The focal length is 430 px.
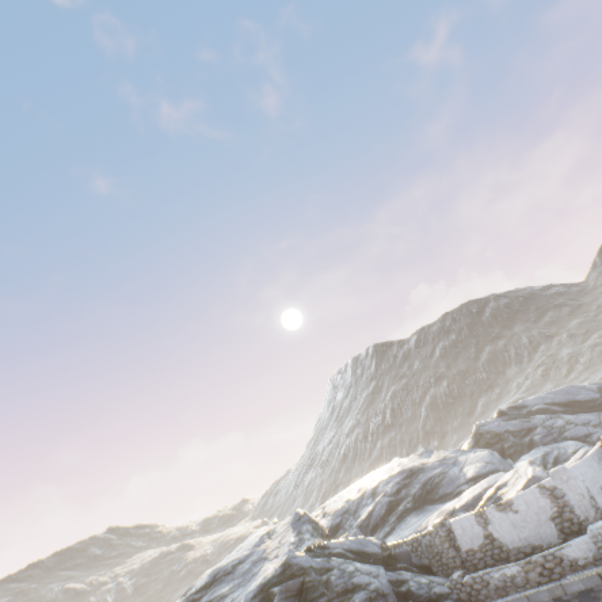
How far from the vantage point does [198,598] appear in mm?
26605

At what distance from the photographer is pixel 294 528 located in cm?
2743

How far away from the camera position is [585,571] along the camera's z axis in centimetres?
1524

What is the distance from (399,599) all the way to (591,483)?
9511 mm

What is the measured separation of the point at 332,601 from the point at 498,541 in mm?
7446

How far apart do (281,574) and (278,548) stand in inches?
213

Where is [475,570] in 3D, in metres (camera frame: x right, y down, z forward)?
(7.70, 11.73, 18.88)

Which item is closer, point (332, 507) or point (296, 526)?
point (296, 526)

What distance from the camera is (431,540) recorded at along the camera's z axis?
20612mm

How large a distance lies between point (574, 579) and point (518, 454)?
2255 cm

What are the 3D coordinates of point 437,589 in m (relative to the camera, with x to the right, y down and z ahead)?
(5.97, 12.39, 18.78)

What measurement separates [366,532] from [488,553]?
1120 centimetres

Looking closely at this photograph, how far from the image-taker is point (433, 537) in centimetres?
2051

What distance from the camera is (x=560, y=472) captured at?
669 inches

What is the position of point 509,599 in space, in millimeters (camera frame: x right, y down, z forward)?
(8155, 11586, 16738)

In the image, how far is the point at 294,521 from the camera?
28.1 metres

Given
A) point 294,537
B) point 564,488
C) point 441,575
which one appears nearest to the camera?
point 564,488

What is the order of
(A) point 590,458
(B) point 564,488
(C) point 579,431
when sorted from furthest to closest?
(C) point 579,431 > (A) point 590,458 > (B) point 564,488

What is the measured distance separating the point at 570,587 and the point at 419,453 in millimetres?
22545

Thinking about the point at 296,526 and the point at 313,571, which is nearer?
the point at 313,571

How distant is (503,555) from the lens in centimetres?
1817

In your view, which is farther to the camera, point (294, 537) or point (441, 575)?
point (294, 537)

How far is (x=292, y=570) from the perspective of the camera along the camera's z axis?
67.0 feet
